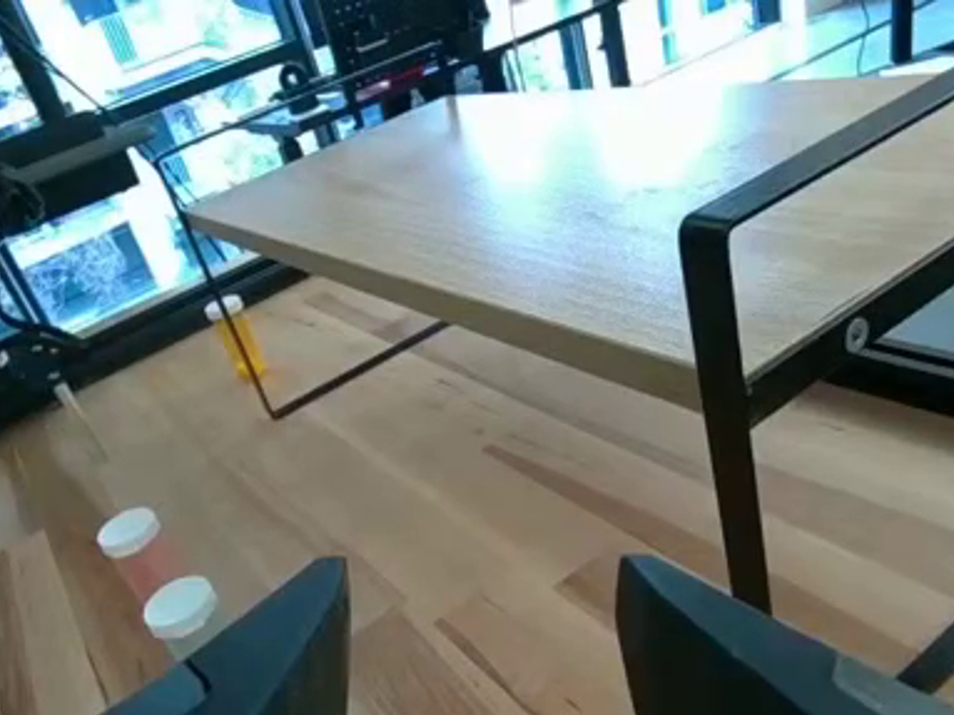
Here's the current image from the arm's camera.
Rotating the image by a half turn, which half holds the pink bottle located at x=135, y=546, left or right?
Right.
From the camera's perspective, if the gripper moves sideways to knock the pink bottle located at x=135, y=546 aside, is the gripper side farthest from the pink bottle located at x=135, y=546 its left or right?
Right.
Would you agree or disagree with calling it a mistake to say the white cap located at x=180, y=609 is right of the gripper from the camera's view?
Agree.
